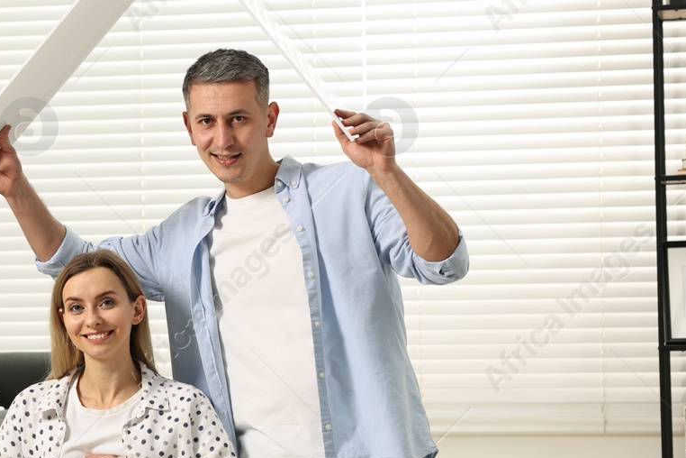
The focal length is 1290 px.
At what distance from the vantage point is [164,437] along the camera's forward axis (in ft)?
7.55

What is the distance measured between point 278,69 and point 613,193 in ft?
3.84

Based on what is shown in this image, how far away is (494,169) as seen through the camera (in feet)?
14.1

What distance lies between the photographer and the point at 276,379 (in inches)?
94.8

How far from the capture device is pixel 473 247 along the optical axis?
428 cm

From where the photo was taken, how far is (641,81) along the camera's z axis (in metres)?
4.30

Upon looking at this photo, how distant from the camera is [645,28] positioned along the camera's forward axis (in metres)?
4.30

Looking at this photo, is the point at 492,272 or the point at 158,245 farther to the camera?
the point at 492,272

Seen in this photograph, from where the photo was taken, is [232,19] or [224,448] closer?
[224,448]

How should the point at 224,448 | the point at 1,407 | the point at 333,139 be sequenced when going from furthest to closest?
the point at 333,139 > the point at 1,407 > the point at 224,448

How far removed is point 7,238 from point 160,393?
2.29 meters

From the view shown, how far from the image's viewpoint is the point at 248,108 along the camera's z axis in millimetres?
2344

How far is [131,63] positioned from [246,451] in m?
2.31

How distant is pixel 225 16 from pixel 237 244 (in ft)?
6.94

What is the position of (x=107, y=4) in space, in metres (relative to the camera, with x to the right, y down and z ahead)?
(-0.40, -0.38, 2.21)

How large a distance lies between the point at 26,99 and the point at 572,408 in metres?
2.54

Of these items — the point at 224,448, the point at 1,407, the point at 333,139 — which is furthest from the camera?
the point at 333,139

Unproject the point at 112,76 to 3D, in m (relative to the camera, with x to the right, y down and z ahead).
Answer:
(-0.80, -0.53, 4.44)

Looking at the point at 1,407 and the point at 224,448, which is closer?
the point at 224,448

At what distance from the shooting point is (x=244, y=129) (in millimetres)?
2361

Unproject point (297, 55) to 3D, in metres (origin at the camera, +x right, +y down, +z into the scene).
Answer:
(-0.07, -0.28, 2.08)

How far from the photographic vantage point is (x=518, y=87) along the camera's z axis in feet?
14.1

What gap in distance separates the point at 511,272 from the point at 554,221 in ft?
0.70
